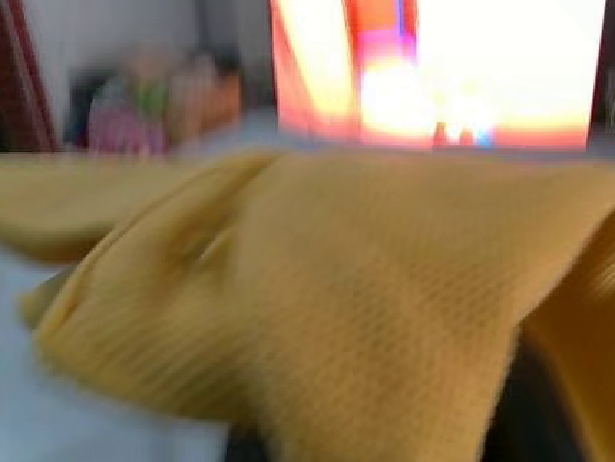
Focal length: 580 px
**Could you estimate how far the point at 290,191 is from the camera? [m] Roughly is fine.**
0.08

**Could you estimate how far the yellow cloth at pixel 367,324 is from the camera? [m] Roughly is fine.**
0.06

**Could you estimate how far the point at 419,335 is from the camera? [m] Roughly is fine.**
0.06

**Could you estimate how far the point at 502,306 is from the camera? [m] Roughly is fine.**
0.06

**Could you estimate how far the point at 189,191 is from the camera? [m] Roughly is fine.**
0.09

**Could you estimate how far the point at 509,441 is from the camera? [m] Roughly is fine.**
0.06

